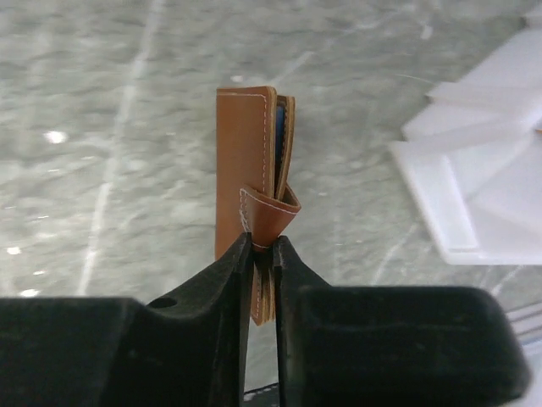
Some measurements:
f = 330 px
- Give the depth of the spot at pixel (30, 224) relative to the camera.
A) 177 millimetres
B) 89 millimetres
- A
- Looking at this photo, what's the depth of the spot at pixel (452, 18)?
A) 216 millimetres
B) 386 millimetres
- A
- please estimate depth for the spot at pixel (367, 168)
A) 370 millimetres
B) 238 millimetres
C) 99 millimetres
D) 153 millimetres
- B
